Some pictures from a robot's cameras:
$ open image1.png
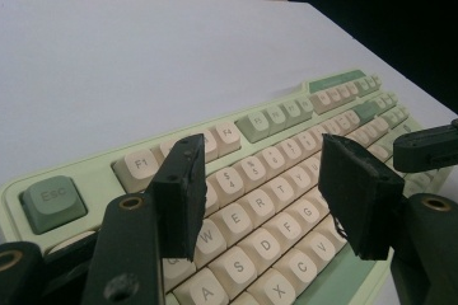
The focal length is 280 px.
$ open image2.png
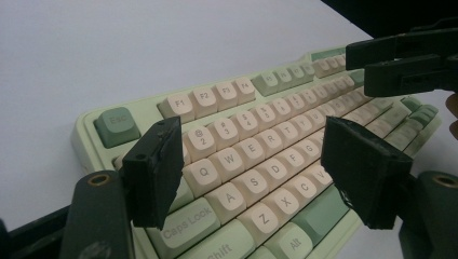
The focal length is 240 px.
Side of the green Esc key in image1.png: left.
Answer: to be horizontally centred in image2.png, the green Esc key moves right.
